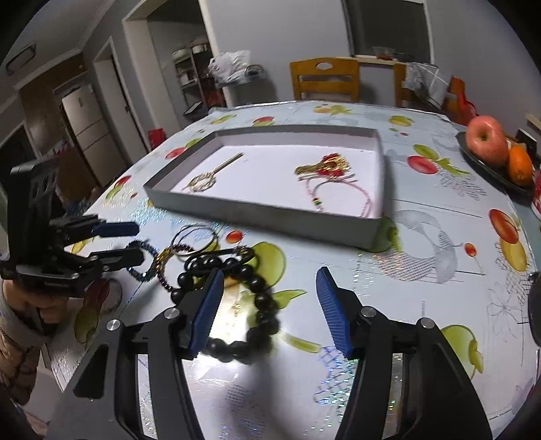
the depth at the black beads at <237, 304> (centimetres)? 15.0
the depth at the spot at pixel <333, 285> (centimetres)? 9.7
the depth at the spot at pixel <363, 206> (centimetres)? 19.4
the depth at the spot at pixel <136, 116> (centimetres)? 203.6
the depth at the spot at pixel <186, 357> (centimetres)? 6.1
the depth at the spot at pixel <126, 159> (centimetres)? 283.5
